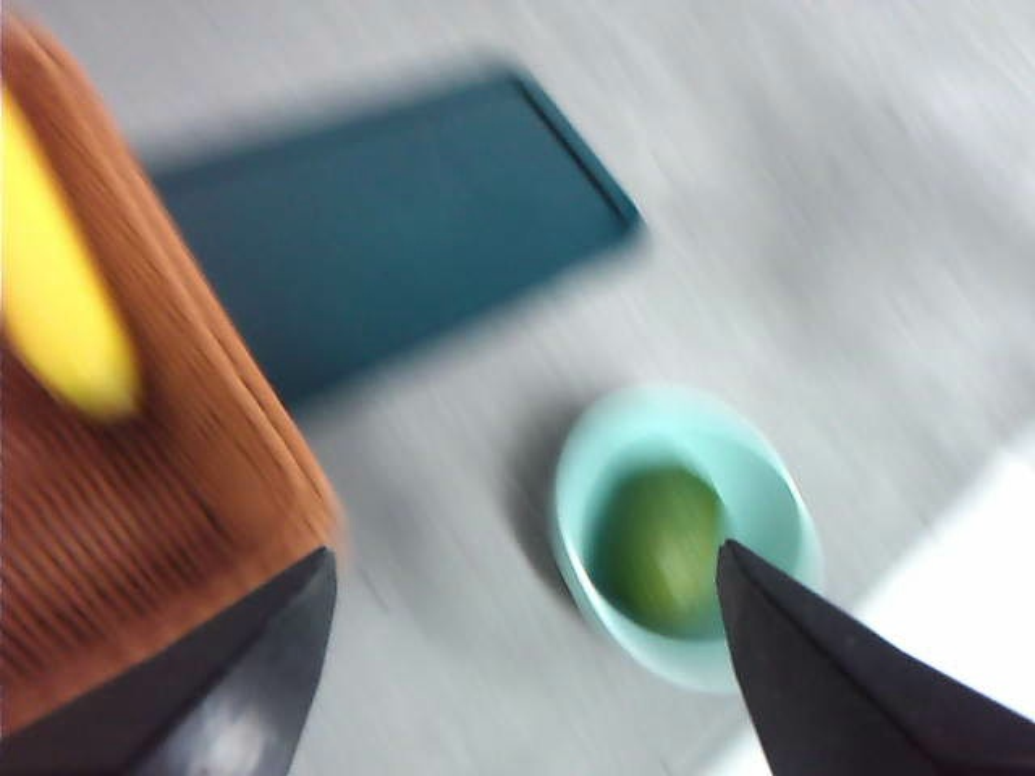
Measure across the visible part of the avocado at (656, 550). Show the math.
Actual size ≈ 7.2 cm
Edge pixels: (652, 631), (662, 467)
Size in the image = √((662 − 652)² + (631 − 467)²) = 164 px
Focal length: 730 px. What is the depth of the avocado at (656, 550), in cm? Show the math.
Distance from the camera = focal length × actual size / size in the image = 730 × 7.2 / 164 = 32.0 cm
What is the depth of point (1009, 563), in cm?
43.7
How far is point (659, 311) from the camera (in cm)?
43.2
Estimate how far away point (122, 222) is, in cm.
29.2
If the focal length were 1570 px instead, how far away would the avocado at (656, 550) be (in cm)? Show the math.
Distance from the camera = focal length × actual size / size in the image = 1570 × 7.2 / 164 = 68.9 cm
